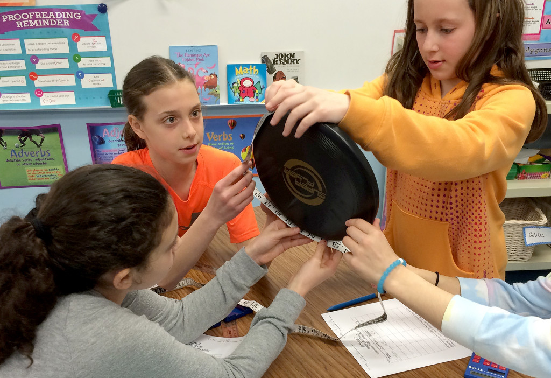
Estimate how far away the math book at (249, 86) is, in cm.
241.6
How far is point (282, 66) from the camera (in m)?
2.422
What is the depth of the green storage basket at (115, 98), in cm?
235.4
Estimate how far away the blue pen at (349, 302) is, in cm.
108.2
